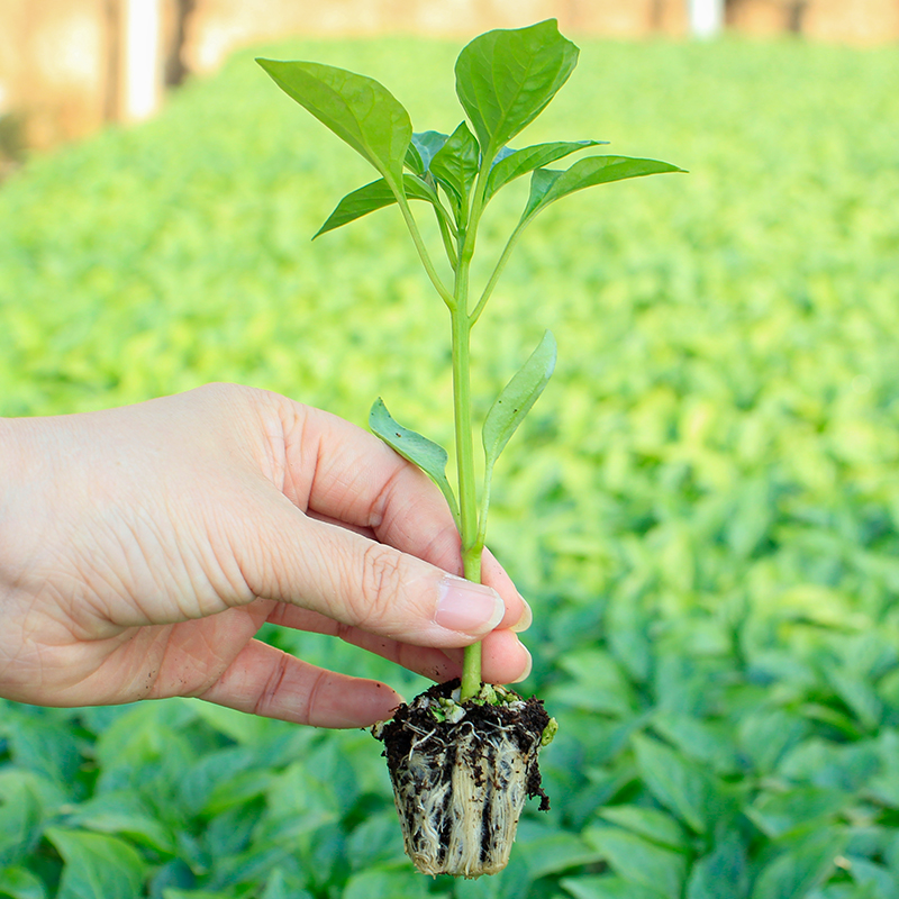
measured depth of point x=369, y=128 ... 12.0 inches
closer to viewer point x=492, y=48 vs point x=150, y=675 ... point x=492, y=48
the plant stem @ x=465, y=427 z distance from camera ... 13.1 inches
real distance the plant stem @ x=465, y=427 to the plug tray soil block @ x=463, y=774 ... 3.4 inches
measured depth of the plug tray soil block @ x=463, y=774 ... 12.8 inches
